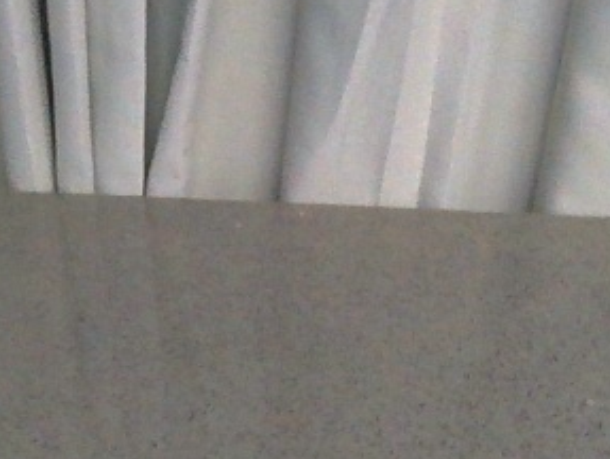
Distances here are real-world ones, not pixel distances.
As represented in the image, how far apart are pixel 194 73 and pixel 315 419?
0.270 m

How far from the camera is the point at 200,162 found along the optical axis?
2.098 feet

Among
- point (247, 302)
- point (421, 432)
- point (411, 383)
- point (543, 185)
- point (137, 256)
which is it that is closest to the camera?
point (421, 432)

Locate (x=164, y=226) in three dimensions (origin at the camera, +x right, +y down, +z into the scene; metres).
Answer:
(-0.102, -0.002, 0.609)

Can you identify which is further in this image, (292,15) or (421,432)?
(292,15)

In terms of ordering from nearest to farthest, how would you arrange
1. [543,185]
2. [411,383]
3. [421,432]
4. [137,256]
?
[421,432]
[411,383]
[137,256]
[543,185]

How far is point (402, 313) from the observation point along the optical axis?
0.523 meters

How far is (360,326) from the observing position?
509mm

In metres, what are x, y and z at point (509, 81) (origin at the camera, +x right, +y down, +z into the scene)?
(0.137, -0.100, 0.618)

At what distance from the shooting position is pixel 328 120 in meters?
0.598

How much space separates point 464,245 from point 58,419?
12.09 inches

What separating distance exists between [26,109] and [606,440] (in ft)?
1.435

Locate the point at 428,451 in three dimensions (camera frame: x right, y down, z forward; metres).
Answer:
(0.059, 0.109, 0.418)

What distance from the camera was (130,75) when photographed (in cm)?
58.6

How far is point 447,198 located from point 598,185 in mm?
101

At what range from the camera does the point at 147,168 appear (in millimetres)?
642

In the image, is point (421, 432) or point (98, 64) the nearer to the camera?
point (421, 432)

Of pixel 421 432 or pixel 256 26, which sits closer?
pixel 421 432

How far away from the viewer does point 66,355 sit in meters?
0.468

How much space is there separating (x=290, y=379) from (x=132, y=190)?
24.8cm

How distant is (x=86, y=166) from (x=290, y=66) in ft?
0.558

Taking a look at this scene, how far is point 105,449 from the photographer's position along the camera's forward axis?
40.3 centimetres

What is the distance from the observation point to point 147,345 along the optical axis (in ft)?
1.579
